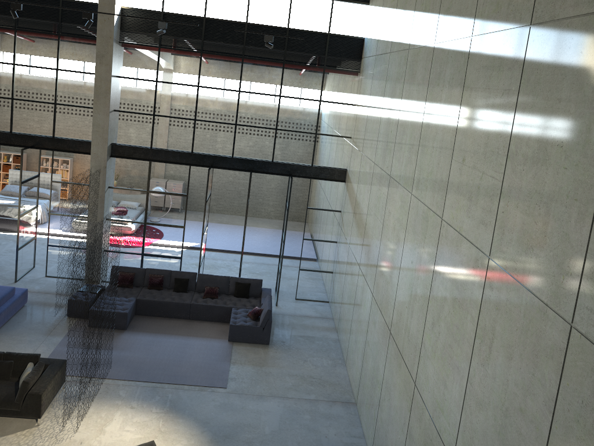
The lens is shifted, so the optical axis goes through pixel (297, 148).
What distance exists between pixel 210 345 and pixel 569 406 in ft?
29.7

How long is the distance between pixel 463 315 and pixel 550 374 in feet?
5.44

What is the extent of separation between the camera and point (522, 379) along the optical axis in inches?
168

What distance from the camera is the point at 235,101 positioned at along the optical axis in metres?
13.5

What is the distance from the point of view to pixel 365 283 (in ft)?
33.5

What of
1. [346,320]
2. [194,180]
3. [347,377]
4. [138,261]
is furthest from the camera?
[194,180]

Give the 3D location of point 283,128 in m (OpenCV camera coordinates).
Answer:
(-0.35, -0.55, 13.63)

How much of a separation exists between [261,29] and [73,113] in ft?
17.6

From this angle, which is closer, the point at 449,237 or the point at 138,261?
the point at 449,237

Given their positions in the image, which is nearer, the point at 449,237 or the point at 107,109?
the point at 449,237

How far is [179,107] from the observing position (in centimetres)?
1340

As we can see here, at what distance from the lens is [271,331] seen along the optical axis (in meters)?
12.3

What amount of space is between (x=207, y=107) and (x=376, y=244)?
6108 mm

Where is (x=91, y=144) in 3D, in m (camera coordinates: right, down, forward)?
(-5.29, -0.09, 13.09)

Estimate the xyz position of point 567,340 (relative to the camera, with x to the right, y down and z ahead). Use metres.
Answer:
(1.99, 1.40, 3.74)

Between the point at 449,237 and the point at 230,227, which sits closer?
the point at 449,237

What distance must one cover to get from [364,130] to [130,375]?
7.18 m

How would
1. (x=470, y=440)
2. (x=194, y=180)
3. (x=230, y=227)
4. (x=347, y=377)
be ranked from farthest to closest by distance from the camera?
(x=194, y=180) > (x=230, y=227) > (x=347, y=377) > (x=470, y=440)

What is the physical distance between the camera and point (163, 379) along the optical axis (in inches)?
392

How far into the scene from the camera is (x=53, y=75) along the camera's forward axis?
13114 mm

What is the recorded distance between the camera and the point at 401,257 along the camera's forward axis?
801 centimetres

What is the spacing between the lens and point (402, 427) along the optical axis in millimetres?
7074

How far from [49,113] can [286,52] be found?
20.9ft
